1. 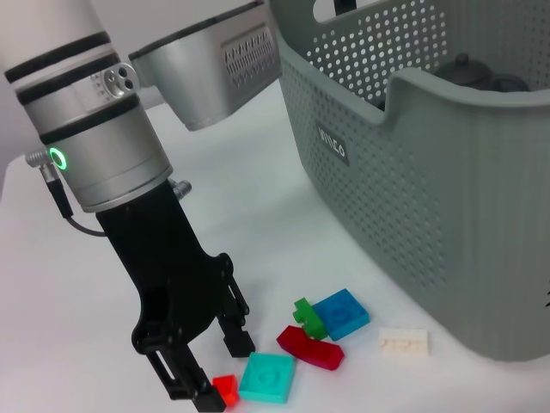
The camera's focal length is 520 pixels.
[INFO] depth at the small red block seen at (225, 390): 0.346 m
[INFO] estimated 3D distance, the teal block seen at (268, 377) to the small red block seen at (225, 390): 0.029 m
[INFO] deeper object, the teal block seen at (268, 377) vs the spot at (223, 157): the spot at (223, 157)
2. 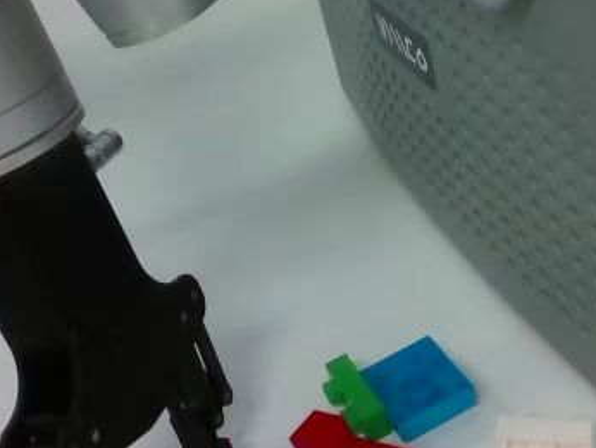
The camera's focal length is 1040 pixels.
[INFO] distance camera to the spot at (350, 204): 0.484 m
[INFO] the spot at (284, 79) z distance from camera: 0.578 m
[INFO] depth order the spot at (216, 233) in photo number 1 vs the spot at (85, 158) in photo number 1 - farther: the spot at (216, 233) in photo number 1
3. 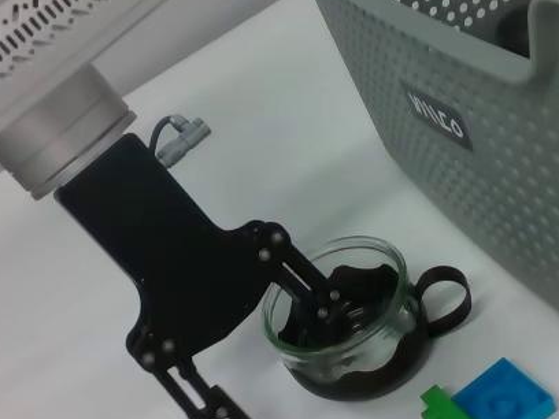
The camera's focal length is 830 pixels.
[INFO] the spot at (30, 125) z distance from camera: 0.309 m
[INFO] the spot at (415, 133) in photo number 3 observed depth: 0.408 m
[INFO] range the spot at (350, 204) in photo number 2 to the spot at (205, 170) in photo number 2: 0.088 m
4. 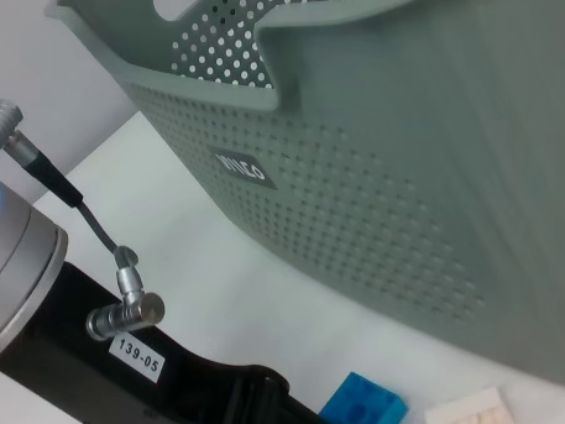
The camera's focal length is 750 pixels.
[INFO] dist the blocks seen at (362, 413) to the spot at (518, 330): 0.086 m
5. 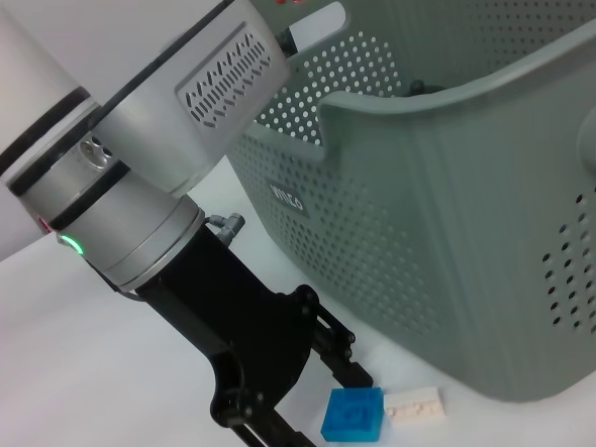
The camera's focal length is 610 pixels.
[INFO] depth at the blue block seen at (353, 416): 0.355 m
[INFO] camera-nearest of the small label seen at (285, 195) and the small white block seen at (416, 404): the small white block
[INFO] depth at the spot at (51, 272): 0.689 m
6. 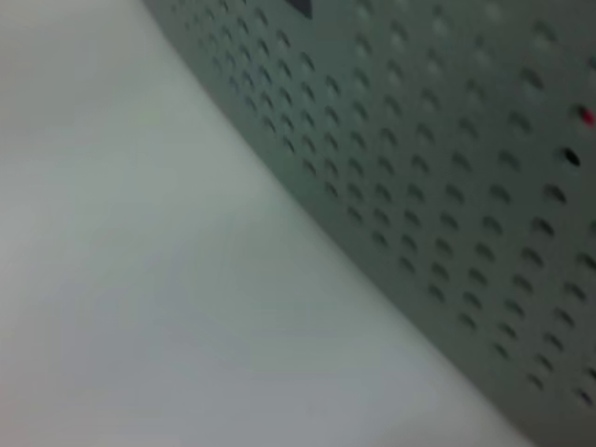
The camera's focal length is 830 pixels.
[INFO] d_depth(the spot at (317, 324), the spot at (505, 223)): 0.082 m
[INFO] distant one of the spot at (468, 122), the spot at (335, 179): the spot at (335, 179)
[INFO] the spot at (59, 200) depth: 0.273 m
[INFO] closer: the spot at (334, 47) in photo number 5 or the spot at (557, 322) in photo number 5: the spot at (557, 322) in photo number 5
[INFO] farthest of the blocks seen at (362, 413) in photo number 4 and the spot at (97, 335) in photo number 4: the blocks seen at (362, 413) in photo number 4
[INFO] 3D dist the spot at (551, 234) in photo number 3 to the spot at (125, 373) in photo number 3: 0.268 m
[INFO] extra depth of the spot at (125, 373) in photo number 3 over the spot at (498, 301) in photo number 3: 0.085 m
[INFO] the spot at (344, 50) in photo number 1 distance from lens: 0.536 m
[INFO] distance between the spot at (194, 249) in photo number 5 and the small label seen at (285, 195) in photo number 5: 0.129 m
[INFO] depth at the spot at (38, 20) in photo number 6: 0.322 m
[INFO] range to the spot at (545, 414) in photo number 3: 0.341 m
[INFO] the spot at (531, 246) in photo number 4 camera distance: 0.243 m
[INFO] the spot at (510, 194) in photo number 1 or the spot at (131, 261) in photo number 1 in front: the spot at (510, 194) in photo number 1
